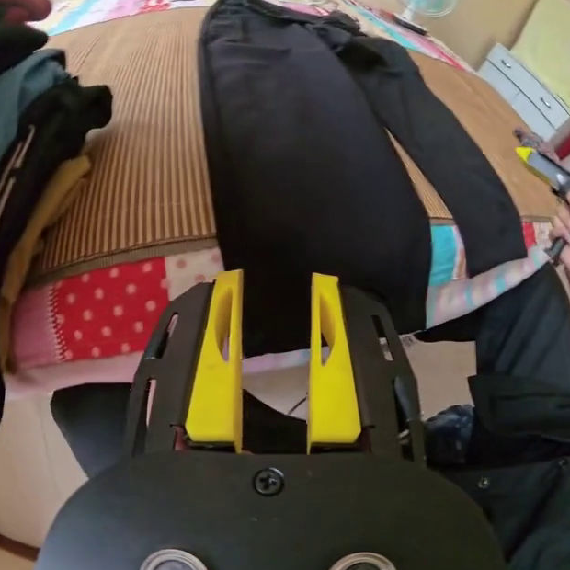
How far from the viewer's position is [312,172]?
0.999 feet

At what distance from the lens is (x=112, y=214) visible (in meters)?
0.244

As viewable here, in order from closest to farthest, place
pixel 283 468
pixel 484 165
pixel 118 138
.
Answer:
pixel 283 468 → pixel 118 138 → pixel 484 165

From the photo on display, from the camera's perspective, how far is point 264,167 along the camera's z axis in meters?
0.297

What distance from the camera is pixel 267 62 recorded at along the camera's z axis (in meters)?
0.391

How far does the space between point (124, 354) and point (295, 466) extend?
24.4 centimetres

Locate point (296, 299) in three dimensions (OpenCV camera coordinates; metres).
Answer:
(0.012, 0.014, 0.262)

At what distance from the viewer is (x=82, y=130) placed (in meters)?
0.221

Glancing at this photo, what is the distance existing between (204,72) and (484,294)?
2.200 feet

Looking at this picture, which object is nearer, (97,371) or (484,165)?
(97,371)

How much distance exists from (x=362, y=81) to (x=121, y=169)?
0.555 meters

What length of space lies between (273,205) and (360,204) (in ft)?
0.351

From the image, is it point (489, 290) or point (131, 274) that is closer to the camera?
point (131, 274)

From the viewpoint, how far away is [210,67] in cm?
37.0

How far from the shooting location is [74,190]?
9.28 inches

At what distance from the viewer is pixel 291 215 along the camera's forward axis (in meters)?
0.281

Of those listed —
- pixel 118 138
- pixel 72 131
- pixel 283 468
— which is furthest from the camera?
pixel 118 138

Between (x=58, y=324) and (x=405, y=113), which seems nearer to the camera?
(x=58, y=324)

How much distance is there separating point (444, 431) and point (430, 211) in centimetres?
39.2

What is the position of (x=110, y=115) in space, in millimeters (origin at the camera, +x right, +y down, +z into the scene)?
(-235, -228, 255)

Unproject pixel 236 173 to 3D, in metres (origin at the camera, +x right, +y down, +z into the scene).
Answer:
(-0.057, -0.132, 0.287)

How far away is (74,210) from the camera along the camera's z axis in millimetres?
240

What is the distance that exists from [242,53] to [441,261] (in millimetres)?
543
